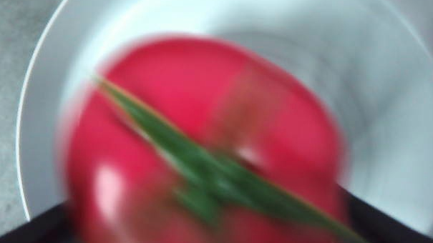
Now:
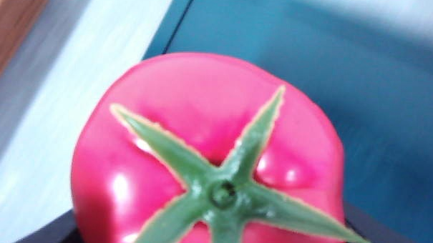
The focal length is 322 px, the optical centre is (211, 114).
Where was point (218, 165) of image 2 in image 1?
moved
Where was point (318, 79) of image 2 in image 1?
out of view
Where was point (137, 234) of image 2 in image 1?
moved
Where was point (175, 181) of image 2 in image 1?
moved
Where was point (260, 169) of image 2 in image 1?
moved
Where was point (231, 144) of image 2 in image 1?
moved
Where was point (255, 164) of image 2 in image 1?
moved
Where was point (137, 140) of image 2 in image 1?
moved
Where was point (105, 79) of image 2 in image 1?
out of view
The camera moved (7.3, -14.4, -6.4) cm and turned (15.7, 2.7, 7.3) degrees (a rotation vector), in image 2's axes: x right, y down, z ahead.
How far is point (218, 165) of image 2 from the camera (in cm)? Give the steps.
In image 1: it moved, so can't triangulate
Depth ~ 6.9 cm
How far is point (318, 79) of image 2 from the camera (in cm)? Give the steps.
In image 1: out of view, so can't triangulate
Depth ~ 20.8 cm
